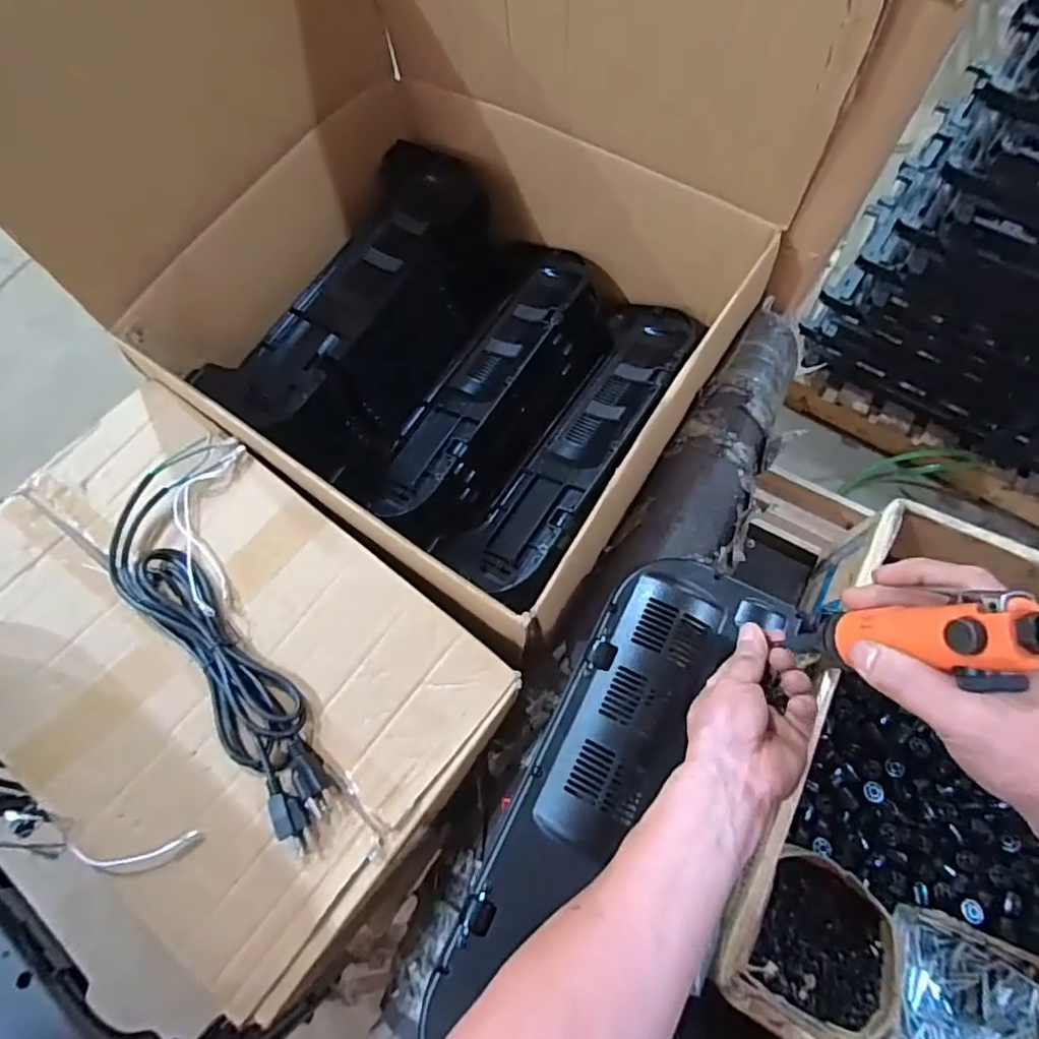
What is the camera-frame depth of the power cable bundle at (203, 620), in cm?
56.3
